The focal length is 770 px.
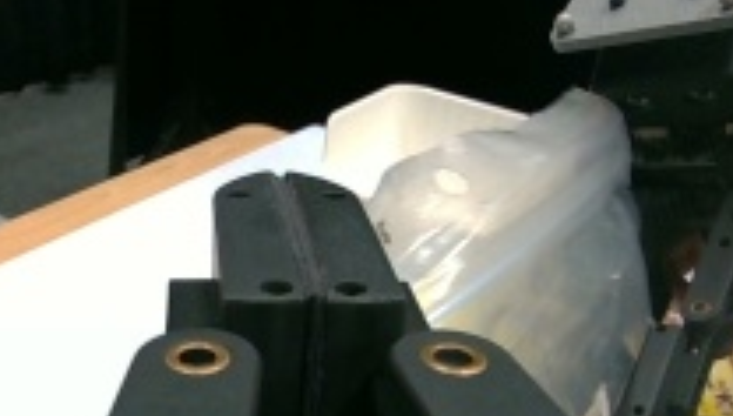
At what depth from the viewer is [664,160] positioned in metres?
0.269

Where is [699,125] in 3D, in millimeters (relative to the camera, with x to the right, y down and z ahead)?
(103, -25, 267)

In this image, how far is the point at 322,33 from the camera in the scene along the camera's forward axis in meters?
1.344

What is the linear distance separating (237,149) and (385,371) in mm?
694

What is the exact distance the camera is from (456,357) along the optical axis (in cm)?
8.2

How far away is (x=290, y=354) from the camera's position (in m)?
0.087

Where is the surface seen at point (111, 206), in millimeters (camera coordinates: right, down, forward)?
(-209, -3, 605)

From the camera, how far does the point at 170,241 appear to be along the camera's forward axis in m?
0.553

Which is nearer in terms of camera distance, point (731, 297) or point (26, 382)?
point (731, 297)

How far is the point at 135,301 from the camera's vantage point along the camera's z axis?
1.559 ft

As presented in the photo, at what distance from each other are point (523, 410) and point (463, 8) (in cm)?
114.1

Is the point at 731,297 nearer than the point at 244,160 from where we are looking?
Yes

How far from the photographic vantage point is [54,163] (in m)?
2.183

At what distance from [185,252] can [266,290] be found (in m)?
0.469

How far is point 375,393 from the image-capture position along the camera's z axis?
8.4cm

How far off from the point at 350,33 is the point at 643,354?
1128 mm

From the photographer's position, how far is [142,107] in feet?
5.525

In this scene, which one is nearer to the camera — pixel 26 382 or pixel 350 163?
pixel 26 382

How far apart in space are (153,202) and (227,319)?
545mm

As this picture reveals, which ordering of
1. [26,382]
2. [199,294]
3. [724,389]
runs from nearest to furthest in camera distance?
[199,294]
[26,382]
[724,389]

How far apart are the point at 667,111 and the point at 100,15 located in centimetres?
282.4

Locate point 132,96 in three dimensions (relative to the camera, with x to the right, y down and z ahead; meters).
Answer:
(-0.522, -0.249, 1.669)

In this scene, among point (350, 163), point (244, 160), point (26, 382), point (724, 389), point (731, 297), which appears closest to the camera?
point (731, 297)
